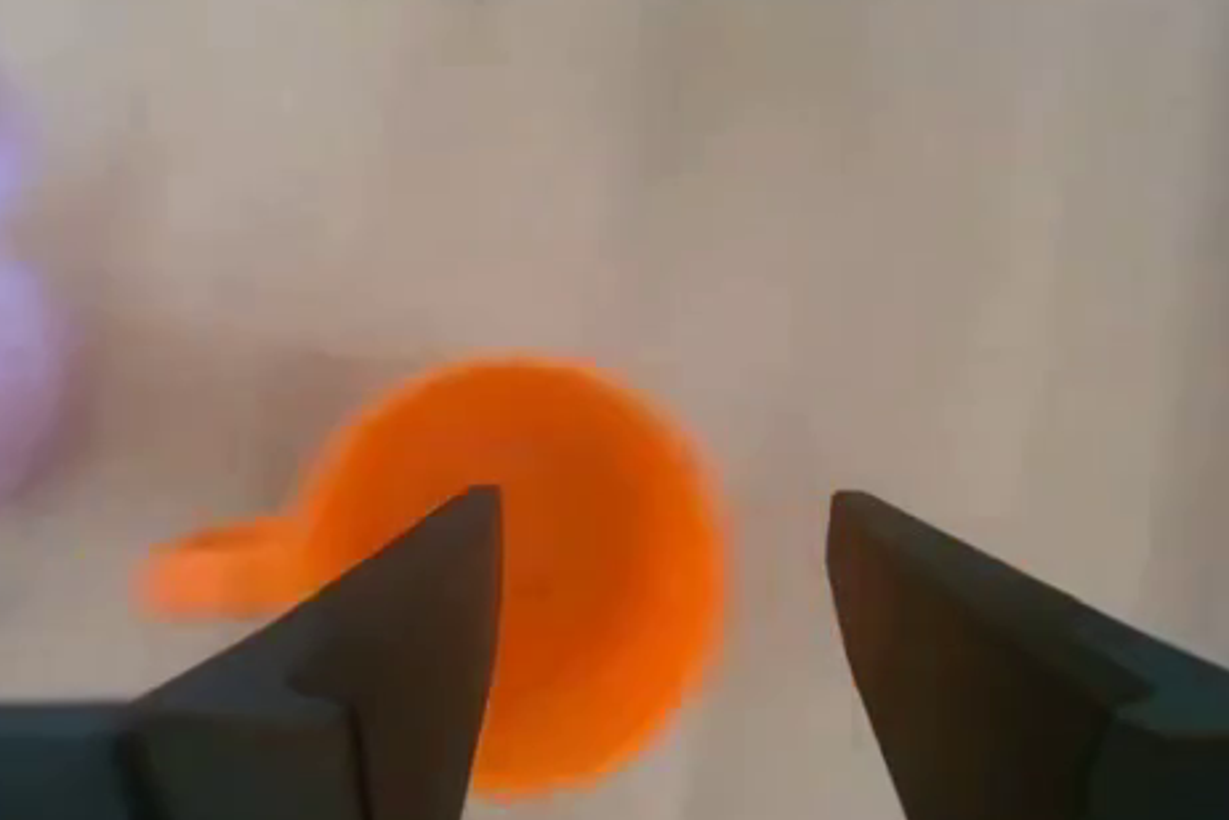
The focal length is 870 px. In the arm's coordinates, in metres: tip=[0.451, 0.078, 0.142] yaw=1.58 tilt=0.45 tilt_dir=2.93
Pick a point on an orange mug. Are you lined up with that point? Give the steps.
Orange mug: at (528, 427)
Spot straight below the gripper: (622, 520)
Offset right in the picture ~ -0.018 m
Offset up in the picture ~ 0.018 m
Picture right, in the arm's axes = (cos(yaw), sin(yaw)) = (cos(1.58), sin(1.58)) = (-0.009, 1.000)
Picture up, in the arm's axes = (-sin(yaw), cos(yaw)) = (-1.000, -0.009)
Move = offset right * picture right + offset up * picture up = -0.018 * (-0.009, 1.000) + 0.018 * (-1.000, -0.009) = (-0.018, -0.018) m
Target = tip + move = (0.451, 0.078) + (-0.018, -0.018) = (0.433, 0.060) m
Distance to move = sqrt((-0.018)**2 + (-0.018)**2) = 0.025 m
Lined up (within 0.02 m)? 0.025 >= 0.02, so no
